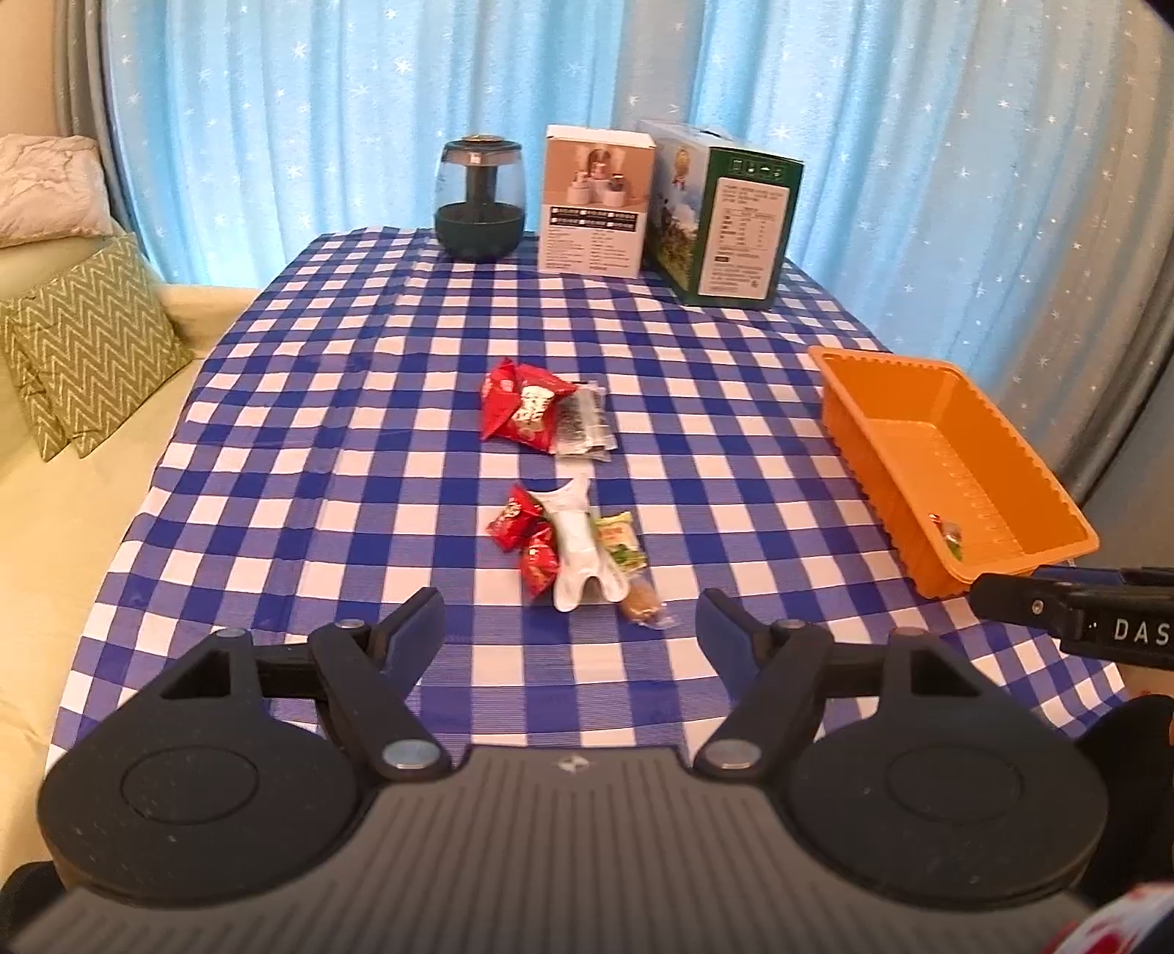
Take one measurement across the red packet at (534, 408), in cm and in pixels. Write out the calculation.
Real size ≈ 6.2 cm
Edge pixels: (521, 443), (548, 371)
Size in pixels = √((548 - 521)² + (443 - 371)²) = 77 px
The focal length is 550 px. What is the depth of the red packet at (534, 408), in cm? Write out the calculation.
Distance = focal length · real size / size in pixels = 550 · 6.2 / 77 = 44.3 cm
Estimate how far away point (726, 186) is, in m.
0.544
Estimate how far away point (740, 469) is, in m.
0.431
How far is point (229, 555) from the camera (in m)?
0.318
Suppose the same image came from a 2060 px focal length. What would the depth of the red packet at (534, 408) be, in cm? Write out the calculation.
Distance = focal length · real size / size in pixels = 2060 · 6.2 / 77 = 165.9 cm
